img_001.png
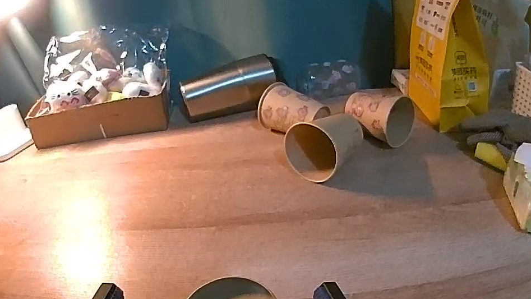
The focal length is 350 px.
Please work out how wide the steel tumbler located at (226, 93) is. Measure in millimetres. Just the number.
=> 81
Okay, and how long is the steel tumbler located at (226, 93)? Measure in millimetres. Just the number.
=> 165
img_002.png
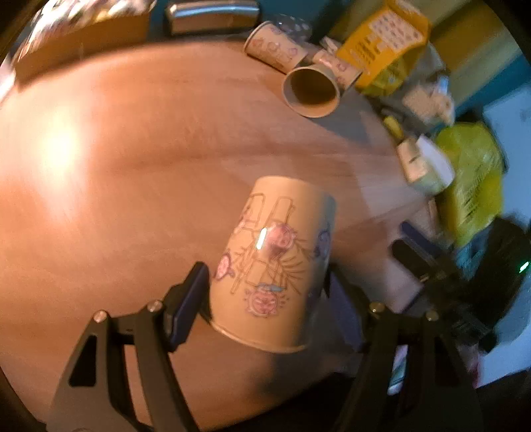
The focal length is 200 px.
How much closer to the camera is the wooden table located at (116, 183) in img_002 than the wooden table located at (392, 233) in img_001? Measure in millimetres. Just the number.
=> 167
